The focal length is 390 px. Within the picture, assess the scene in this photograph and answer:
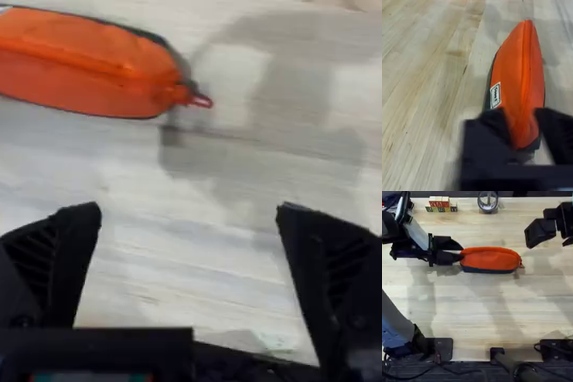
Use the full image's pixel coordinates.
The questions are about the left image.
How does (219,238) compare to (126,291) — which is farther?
(126,291)

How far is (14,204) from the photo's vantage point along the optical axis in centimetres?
43.3

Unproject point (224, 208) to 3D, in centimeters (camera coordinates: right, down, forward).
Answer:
(3.5, 1.8, 40.9)

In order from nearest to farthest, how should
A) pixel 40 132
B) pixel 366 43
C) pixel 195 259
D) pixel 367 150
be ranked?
pixel 366 43, pixel 367 150, pixel 40 132, pixel 195 259

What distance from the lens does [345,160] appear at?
0.381 m

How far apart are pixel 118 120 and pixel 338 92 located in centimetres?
21.4

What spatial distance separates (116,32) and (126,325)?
32.9 cm

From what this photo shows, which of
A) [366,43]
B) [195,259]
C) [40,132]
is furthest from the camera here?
[195,259]

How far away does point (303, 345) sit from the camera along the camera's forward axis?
0.451 meters

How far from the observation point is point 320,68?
35.7 centimetres

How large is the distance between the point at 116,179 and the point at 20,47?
163mm

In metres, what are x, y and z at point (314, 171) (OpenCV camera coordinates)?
(0.123, -0.020, 0.388)

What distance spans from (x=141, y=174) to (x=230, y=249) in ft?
0.414

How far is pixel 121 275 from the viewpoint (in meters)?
0.448

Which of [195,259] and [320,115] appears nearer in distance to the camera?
[320,115]

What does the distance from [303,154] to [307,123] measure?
0.030 metres

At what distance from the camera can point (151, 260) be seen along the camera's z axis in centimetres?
43.8

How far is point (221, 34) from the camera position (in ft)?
1.171

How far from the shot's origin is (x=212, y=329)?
0.457m

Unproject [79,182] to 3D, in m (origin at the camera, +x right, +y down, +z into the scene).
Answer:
(-0.121, -0.010, 0.417)

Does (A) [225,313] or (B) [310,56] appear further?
(A) [225,313]

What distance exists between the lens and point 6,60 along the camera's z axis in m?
0.304

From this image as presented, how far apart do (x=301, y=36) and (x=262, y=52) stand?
0.118ft
